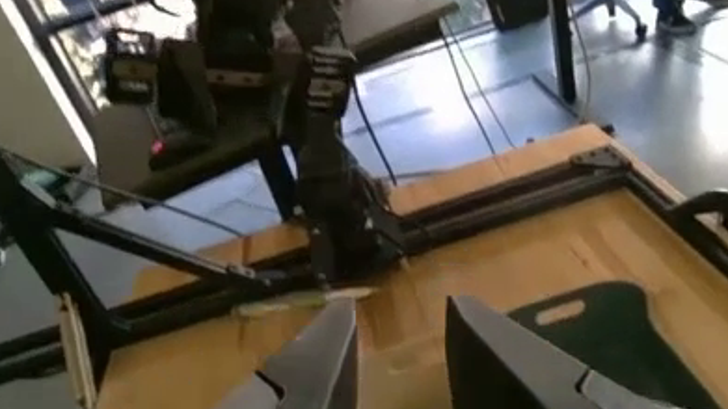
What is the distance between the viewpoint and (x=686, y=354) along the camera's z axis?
0.560 meters

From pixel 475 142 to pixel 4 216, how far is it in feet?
7.159

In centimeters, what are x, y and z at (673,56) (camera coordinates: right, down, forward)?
(146.5, -70.2, 287.8)

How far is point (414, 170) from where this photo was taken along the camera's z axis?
8.514ft

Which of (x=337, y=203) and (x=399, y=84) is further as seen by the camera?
(x=399, y=84)

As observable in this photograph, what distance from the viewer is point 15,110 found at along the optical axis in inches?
133.26

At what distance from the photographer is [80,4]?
3.419 m

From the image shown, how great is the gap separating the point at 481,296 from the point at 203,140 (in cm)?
64.9

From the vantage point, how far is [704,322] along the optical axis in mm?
584

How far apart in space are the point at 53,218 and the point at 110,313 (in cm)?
16.4

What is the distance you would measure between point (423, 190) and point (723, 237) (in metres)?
0.398

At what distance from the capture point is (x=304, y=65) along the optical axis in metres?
0.451

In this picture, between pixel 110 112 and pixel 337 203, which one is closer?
pixel 337 203

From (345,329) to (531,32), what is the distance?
371.7cm

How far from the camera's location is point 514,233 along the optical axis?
0.777m

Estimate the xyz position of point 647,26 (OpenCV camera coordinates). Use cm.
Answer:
(147.7, -92.8, 316.9)

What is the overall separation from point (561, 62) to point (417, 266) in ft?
7.243

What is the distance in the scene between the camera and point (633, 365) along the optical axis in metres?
0.553

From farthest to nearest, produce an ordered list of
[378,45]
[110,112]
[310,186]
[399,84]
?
[399,84], [110,112], [378,45], [310,186]

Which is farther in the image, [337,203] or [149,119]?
[149,119]

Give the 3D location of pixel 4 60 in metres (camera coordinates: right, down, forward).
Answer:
(-1.982, -0.795, 3.263)

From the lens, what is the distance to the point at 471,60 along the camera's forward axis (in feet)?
11.292

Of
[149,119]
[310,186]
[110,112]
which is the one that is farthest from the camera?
[110,112]
